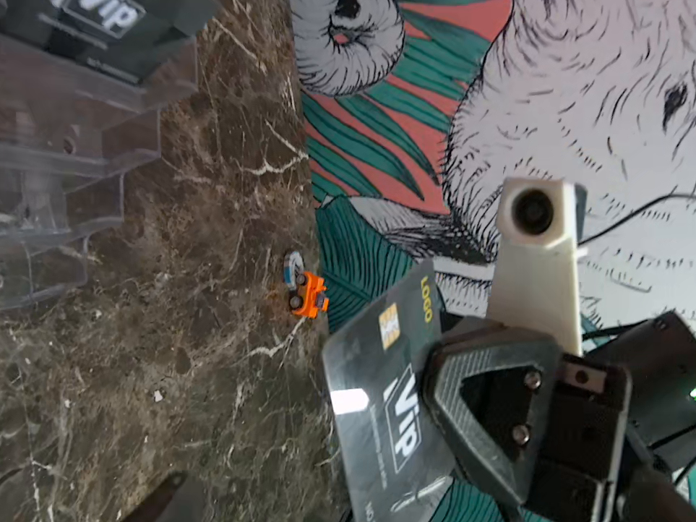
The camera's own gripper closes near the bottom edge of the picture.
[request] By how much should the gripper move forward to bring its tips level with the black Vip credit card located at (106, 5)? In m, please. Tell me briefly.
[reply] About 0.126 m.
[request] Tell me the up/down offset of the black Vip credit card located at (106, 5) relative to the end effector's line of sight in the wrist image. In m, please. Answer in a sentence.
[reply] Shift 0.073 m up to line up.
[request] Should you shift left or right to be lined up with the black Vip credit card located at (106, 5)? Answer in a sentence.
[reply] I'm going with left.
